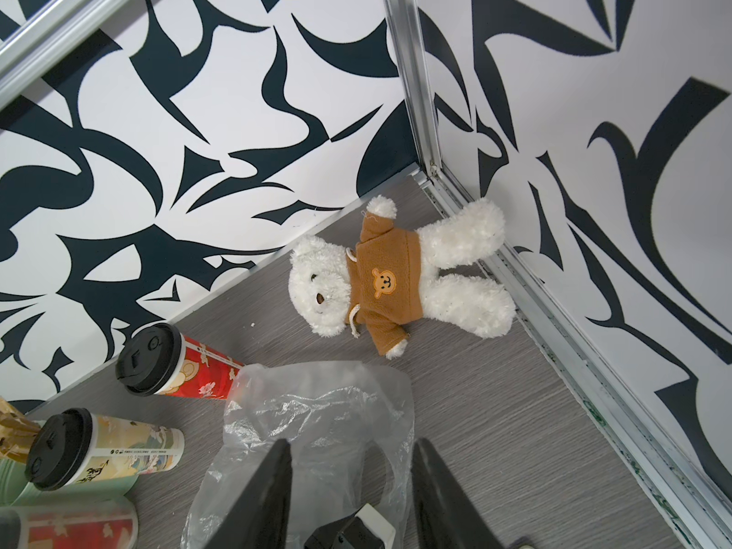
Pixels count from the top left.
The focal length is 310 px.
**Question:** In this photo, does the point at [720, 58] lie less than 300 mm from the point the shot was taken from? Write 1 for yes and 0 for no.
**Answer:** 1

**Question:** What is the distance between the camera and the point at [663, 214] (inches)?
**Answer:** approx. 9.4 in

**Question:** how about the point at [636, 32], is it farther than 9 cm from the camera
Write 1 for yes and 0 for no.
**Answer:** 1

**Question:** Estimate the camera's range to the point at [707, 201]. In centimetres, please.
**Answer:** approx. 20.8 cm

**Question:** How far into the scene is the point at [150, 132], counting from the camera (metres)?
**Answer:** approx. 0.418 m

